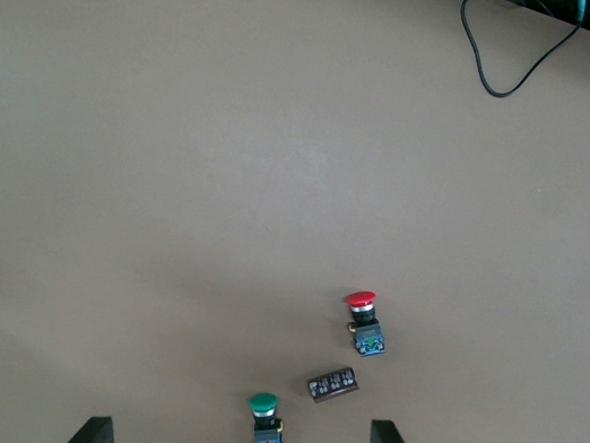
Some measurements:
If the picture were flipped upside down, would the red button @ (361, 298) be above the green button @ (263, 402)?
[1] yes [2] no
2
Which side of the red button @ (361, 298) is the inner side, facing the green button @ (263, 402), in the image, left or right?
[1] right [2] left
2
In a photo editor, should I drag the red button @ (361, 298) left or right to bring it horizontally closer to the green button @ (263, 402)?
[1] left [2] right
1
